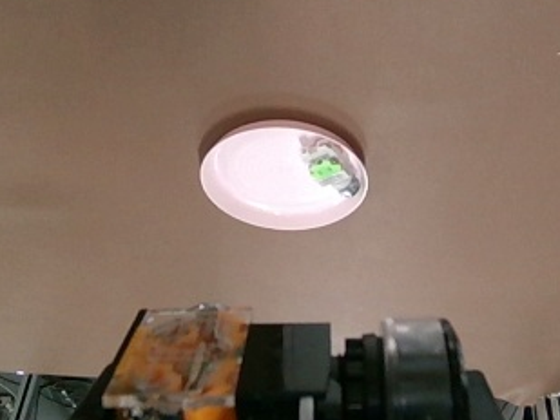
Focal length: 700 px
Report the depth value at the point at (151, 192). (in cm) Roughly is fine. Roughly 84 centimeters.
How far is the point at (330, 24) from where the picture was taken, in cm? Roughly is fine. About 61 centimeters from the camera.
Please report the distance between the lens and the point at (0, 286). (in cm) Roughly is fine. Somewhere near 106 centimeters.
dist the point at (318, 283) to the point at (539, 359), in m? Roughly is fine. That's roughly 0.44 meters.
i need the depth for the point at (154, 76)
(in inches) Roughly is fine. Approximately 27 inches.
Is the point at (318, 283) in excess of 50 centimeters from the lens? yes
